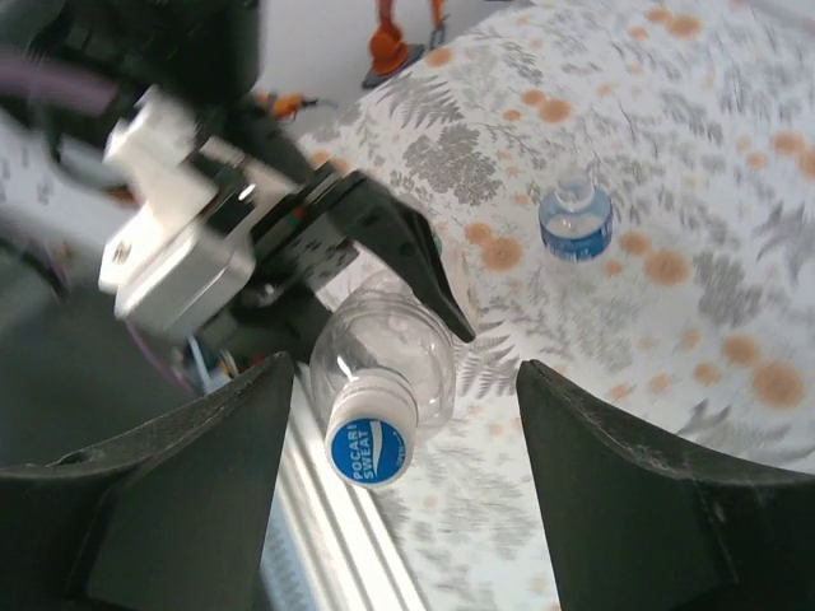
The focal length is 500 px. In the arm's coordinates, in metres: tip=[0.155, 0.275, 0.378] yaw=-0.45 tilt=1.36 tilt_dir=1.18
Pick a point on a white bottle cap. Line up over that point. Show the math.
White bottle cap: pixel (375, 414)
Spot straight below the gripper: (512, 503)
Offset right in the image ~ -0.015 m
Offset up in the image ~ -0.008 m, after correcting for the viewing angle (in raw pixels, the point is above the landing spot)
Image right, in the arm's axes = (cos(yaw), sin(yaw)) = (cos(-0.45), sin(-0.45)) = (0.900, -0.435)
Image up, in the arm's axes = (-sin(yaw), cos(yaw)) = (0.435, 0.900)
Move = offset right * image right + offset up * image up = -0.015 * (0.900, -0.435) + (-0.008) * (0.435, 0.900) = (-0.017, -0.001) m
New position = tip + move = (0.155, 0.275) + (-0.017, -0.001) = (0.138, 0.274) m
Length of the move = sqrt((-0.017)**2 + (-0.001)**2) = 0.017 m
Already lined up (within 0.02 m)? 0.017 < 0.02, so yes
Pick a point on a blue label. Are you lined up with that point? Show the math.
Blue label: pixel (366, 448)
Spot straight below the gripper: (512, 503)
Offset right in the image ~ -0.019 m
Offset up in the image ~ -0.018 m, after correcting for the viewing angle (in raw pixels, the point is above the landing spot)
Image right, in the arm's axes = (cos(yaw), sin(yaw)) = (cos(-0.45), sin(-0.45)) = (0.900, -0.435)
Image up, in the arm's axes = (-sin(yaw), cos(yaw)) = (0.435, 0.900)
Move = offset right * image right + offset up * image up = -0.019 * (0.900, -0.435) + (-0.018) * (0.435, 0.900) = (-0.025, -0.008) m
New position = tip + move = (0.155, 0.275) + (-0.025, -0.008) = (0.130, 0.267) m
Length of the move = sqrt((-0.025)**2 + (-0.008)**2) = 0.026 m
Lined up (within 0.02 m)? 0.026 >= 0.02, so no
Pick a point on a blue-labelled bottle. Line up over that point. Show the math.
Blue-labelled bottle: pixel (576, 210)
Spot straight below the gripper: (512, 503)
Offset right in the image ~ 0.084 m
Offset up in the image ~ 0.216 m
Image right, in the arm's axes = (cos(yaw), sin(yaw)) = (cos(-0.45), sin(-0.45)) = (0.900, -0.435)
Image up, in the arm's axes = (-sin(yaw), cos(yaw)) = (0.435, 0.900)
Move = offset right * image right + offset up * image up = 0.084 * (0.900, -0.435) + 0.216 * (0.435, 0.900) = (0.170, 0.158) m
New position = tip + move = (0.155, 0.275) + (0.170, 0.158) = (0.325, 0.433) m
Length of the move = sqrt(0.170**2 + 0.158**2) = 0.232 m
Already lined up (within 0.02 m)? 0.232 >= 0.02, so no
